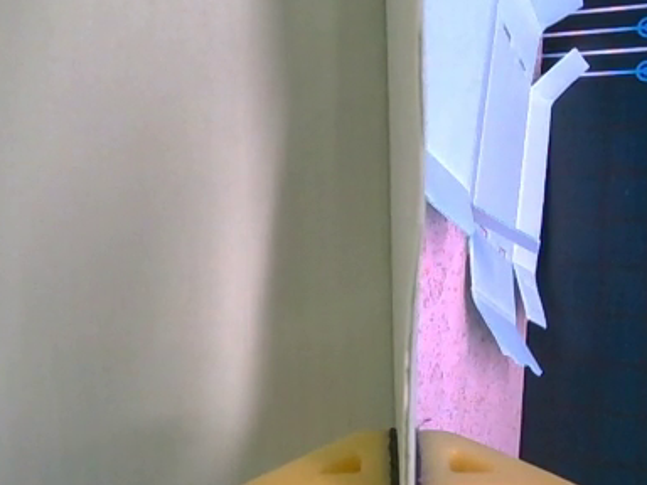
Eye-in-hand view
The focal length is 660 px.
farther object (pixel (573, 282) | pixel (29, 437)): pixel (573, 282)
farther object (pixel (531, 300) | pixel (334, 477)): pixel (531, 300)
farther object (pixel (496, 51) | pixel (556, 69)): pixel (556, 69)
pixel (54, 64) depth from viewpoint: 14.9 cm
range pixel (54, 64) to pixel (573, 282): 45.0 cm
